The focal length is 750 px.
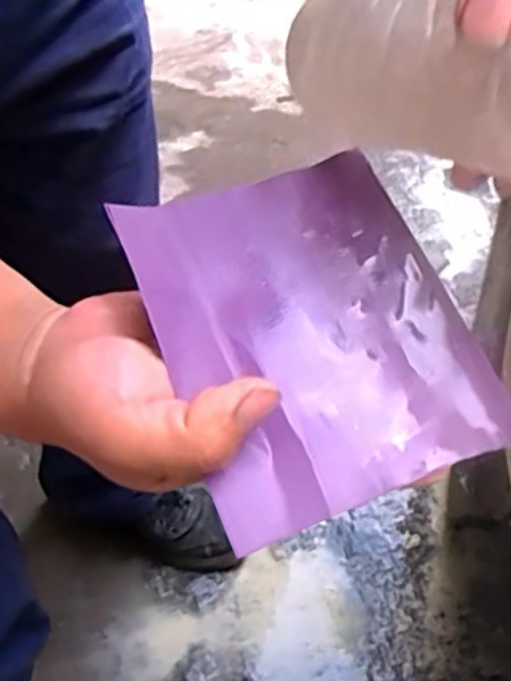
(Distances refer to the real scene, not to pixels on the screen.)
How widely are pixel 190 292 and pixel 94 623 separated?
69.1 centimetres

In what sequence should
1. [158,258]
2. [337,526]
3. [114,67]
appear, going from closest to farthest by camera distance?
[158,258]
[114,67]
[337,526]

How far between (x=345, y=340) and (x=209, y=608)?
0.674m

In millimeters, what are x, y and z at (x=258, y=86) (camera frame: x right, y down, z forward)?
(9, -628, 1882)

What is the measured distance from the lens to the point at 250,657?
0.830 meters

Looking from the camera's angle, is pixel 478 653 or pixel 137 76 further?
pixel 478 653

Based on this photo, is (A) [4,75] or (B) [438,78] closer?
(B) [438,78]

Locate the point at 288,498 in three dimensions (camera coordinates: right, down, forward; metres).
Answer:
(0.012, 0.054, 0.256)

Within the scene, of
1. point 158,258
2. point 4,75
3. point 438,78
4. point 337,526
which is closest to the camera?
point 438,78

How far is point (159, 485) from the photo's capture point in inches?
10.27

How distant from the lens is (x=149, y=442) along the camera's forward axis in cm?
24.4

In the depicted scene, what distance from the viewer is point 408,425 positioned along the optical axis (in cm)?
27.0

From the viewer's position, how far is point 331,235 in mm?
304

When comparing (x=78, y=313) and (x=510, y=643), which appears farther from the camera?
(x=510, y=643)

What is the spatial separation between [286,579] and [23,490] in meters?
0.369

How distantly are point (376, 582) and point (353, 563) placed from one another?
0.116 ft

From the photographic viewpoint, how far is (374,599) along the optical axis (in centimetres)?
88.6

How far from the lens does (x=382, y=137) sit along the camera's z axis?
0.942 feet

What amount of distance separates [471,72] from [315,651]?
736 millimetres

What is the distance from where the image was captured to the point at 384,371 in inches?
11.04

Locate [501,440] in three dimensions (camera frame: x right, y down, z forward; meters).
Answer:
(0.088, 0.036, 0.264)

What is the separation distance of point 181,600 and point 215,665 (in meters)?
0.092

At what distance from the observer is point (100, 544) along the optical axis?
0.932 metres
